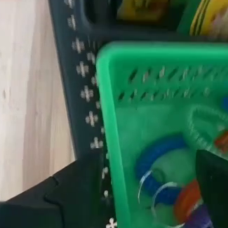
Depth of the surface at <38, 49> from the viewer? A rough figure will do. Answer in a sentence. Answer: The range from the camera to the surface at <38, 49> is 277 mm.
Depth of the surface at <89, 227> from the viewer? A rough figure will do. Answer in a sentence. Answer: The range from the camera to the surface at <89, 227> is 85 mm.
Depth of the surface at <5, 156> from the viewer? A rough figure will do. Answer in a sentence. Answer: The range from the camera to the surface at <5, 156> is 249 mm.
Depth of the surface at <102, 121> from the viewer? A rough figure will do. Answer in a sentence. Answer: The range from the camera to the surface at <102, 121> is 136 mm.
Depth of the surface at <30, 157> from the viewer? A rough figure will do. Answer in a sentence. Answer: The range from the camera to the surface at <30, 157> is 254 mm.
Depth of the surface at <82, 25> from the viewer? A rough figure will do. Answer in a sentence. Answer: The range from the camera to the surface at <82, 25> is 143 mm.
